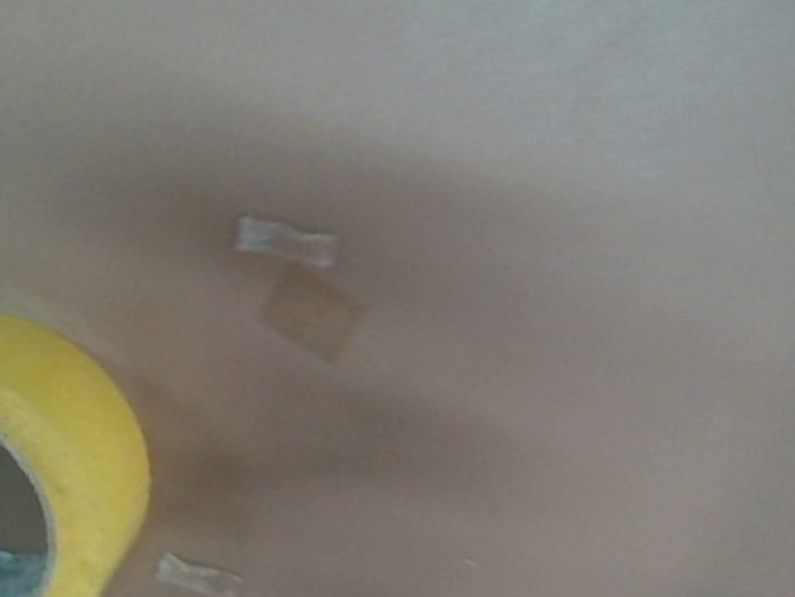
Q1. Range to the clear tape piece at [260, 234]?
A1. About 0.282m from the camera.

